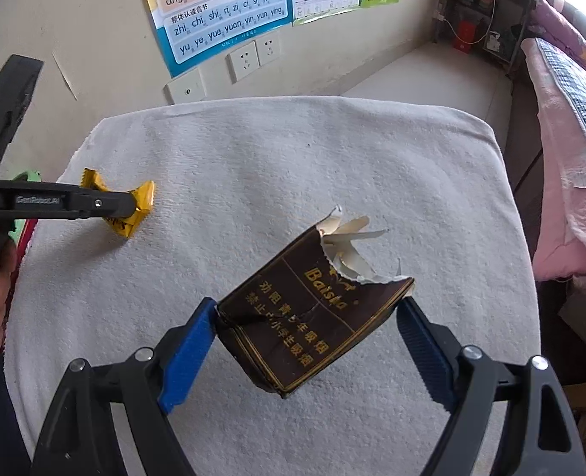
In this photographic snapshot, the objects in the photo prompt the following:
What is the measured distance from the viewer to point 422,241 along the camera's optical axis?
0.173m

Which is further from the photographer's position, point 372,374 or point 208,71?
point 208,71

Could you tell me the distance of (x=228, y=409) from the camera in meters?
0.133

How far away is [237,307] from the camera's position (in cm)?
10.6

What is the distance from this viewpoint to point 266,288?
10.8 cm

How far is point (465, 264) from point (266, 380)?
0.517 feet

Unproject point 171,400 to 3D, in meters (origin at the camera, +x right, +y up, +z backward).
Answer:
(-0.039, -0.051, -0.065)

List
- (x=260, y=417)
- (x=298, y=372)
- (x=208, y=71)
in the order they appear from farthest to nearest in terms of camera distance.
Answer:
(x=208, y=71)
(x=260, y=417)
(x=298, y=372)

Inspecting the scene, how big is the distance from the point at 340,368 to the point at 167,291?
12.9cm

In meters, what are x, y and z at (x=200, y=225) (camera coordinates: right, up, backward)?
(-0.072, 0.009, -0.195)

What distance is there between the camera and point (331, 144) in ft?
0.729

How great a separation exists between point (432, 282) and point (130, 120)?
39.0cm

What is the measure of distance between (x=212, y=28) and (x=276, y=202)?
1.706 feet

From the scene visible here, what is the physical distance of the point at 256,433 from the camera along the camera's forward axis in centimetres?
12.5

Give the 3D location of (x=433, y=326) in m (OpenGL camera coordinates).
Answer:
(0.052, -0.034, -0.084)

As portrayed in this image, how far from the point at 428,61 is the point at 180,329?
174.8 cm

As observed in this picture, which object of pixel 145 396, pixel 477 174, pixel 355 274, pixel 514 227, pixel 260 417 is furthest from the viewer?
pixel 477 174

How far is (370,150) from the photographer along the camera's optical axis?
215mm

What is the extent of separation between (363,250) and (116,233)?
21.1cm

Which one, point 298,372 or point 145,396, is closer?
point 145,396

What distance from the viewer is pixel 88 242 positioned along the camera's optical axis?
0.647ft

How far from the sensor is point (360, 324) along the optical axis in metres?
0.095

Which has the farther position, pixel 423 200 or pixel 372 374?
pixel 423 200
